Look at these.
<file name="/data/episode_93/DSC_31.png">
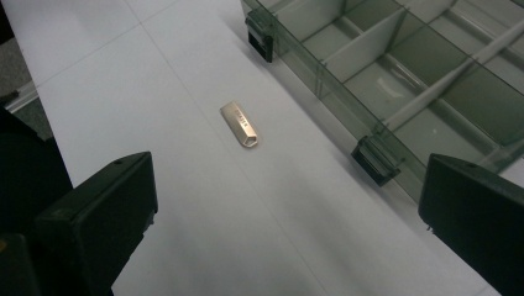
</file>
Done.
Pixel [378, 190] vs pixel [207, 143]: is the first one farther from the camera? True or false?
False.
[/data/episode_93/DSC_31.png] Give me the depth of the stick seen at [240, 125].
18.7 cm.
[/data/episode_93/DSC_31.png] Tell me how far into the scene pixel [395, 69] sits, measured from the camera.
18.8 cm.
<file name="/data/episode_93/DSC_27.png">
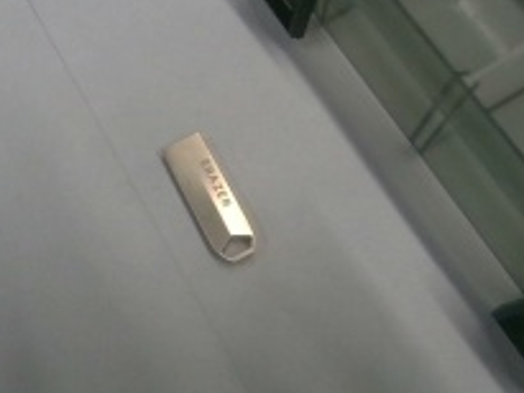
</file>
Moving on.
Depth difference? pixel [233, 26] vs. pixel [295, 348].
2.6 cm.
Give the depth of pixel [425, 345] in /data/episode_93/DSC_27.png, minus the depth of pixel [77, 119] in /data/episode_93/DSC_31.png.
-6.7 cm.
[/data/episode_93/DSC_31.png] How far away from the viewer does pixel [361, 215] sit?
16.0 cm.
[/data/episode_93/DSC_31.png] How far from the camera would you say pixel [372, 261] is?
15.1 cm.
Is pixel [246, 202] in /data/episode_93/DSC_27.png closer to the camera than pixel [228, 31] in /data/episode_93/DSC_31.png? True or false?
True.
